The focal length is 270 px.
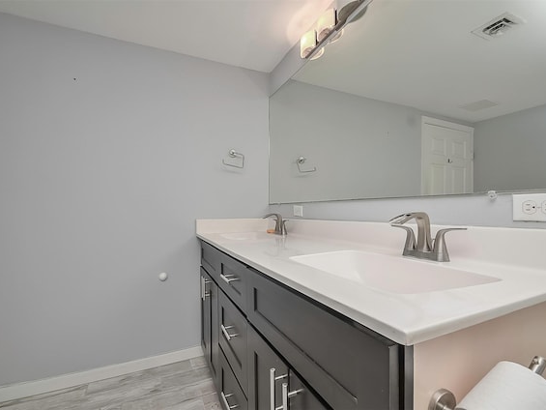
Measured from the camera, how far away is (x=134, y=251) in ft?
5.98

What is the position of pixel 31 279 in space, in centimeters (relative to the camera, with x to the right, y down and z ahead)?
(-140, 43, 160)

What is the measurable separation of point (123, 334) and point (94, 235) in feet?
2.19

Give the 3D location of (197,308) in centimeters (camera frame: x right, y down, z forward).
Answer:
(-54, 75, 196)

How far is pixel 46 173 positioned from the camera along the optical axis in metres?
1.63

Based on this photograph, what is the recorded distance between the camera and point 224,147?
81.5 inches

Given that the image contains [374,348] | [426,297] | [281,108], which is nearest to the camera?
[374,348]

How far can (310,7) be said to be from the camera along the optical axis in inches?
59.1

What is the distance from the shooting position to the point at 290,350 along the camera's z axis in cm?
64

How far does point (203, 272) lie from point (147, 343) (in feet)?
1.98

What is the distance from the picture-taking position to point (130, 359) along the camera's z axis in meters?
1.79

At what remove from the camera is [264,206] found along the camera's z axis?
221cm

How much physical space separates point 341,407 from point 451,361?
0.21m

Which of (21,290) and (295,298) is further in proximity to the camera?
(21,290)

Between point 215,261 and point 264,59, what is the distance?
1.54m

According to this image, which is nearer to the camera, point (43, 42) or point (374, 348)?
point (374, 348)

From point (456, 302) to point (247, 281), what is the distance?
24.2 inches

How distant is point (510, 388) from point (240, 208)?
1.84 meters

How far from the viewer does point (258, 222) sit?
2159mm

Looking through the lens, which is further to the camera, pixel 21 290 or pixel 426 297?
pixel 21 290

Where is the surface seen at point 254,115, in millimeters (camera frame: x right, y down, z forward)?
(-146, -725, 2177)

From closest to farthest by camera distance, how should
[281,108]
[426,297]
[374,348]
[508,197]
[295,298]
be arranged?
[374,348]
[426,297]
[295,298]
[508,197]
[281,108]

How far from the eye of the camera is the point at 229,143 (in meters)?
2.08
